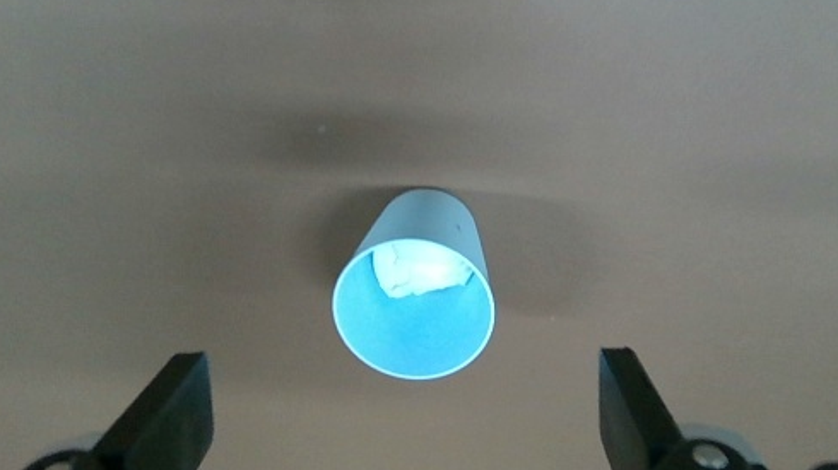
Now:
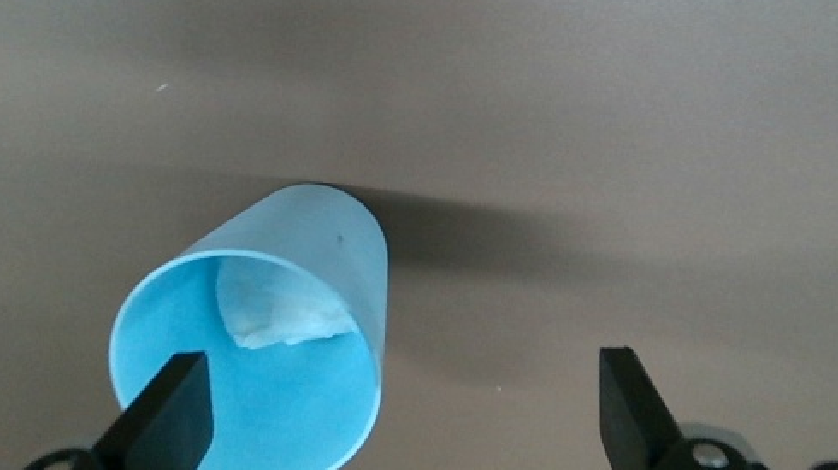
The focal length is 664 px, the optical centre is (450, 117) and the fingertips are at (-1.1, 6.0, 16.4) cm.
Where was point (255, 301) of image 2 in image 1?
[397, 270]
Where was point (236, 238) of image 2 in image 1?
[388, 234]
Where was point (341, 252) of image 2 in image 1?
[460, 234]
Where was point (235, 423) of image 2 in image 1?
[394, 340]
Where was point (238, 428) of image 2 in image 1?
[403, 348]
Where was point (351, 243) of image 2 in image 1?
[464, 229]
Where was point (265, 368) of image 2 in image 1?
[409, 308]
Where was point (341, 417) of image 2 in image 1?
[467, 335]
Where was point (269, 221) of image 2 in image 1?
[404, 219]
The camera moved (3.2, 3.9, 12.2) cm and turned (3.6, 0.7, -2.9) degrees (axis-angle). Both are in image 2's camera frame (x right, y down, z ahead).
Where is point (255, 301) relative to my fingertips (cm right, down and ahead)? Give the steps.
Match in image 1: (397, 270)
Lens distortion: small
Corrected for the turn = (397, 270) rotated by (-3.6, -0.7, 2.9) degrees = (379, 312)
Parallax in x = 379 − 255 = 124 px
Pixels from centre = 379 − 450 = -71 px
Depth = (focal length × move right − pixels from centre × move ahead) / parallax = (664 × 3.2 − (-71) × 12.2) / 124 = (2124.8 − (-866.2)) / 124 = 2991 / 124 = 24.1 cm
Right of the camera = (x − centre x) × depth / focal length = (255 − 450) × 24.1 / 664 = -7.1 cm
Down from the camera = (y − centre y) × depth / focal length = (301 − 117) × 24.1 / 664 = 6.7 cm
From the fingertips = (right, down, depth) − fingertips = (-7.1, 6.7, 24.1) − (-1.1, 6.0, 16.4) = (-6.0, 0.7, 7.7) cm
Would the fingertips close on that exact spot? no
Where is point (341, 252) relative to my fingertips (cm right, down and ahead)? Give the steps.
Match in image 1: (460, 234)
Lens distortion: small
Corrected for the turn = (460, 234) rotated by (-3.6, -0.7, 2.9) degrees = (445, 278)
Parallax in x = 445 − 341 = 104 px
Pixels from centre = 445 − 450 = -5 px
Depth = (focal length × move right − pixels from centre × move ahead) / parallax = (664 × 3.2 − (-5) × 12.2) / 104 = (2124.8 − (-61)) / 104 = 2185.8 / 104 = 21.0 cm
Right of the camera = (x − centre x) × depth / focal length = (341 − 450) × 21.0 / 664 = -3.4 cm
Down from the camera = (y − centre y) × depth / focal length = (252 − 117) × 21.0 / 664 = 4.3 cm
From the fingertips = (right, down, depth) − fingertips = (-3.4, 4.3, 21.0) − (-1.1, 6.0, 16.4) = (-2.3, -1.7, 4.6) cm
Would the fingertips close on that exact spot? no
